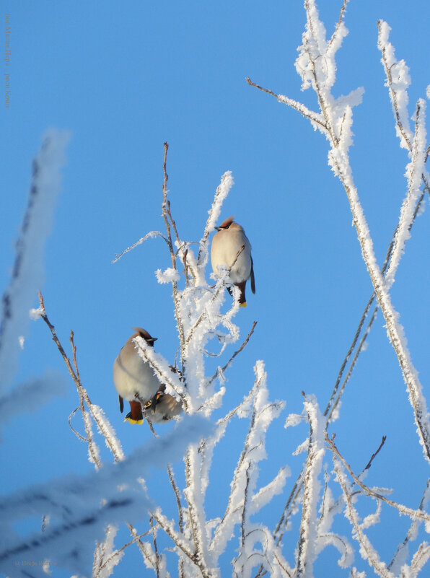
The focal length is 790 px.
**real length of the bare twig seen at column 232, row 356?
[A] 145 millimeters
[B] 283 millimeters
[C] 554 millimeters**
A

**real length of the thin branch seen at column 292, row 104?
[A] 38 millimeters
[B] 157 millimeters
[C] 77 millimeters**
B

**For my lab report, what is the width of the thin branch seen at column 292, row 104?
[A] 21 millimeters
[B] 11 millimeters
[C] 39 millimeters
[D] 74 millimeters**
B

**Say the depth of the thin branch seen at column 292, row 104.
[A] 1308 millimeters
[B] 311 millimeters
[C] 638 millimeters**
A

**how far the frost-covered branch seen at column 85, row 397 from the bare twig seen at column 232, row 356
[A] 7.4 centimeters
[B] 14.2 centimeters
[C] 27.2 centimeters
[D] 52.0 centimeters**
C

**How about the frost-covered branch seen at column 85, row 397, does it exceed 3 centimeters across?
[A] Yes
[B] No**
B

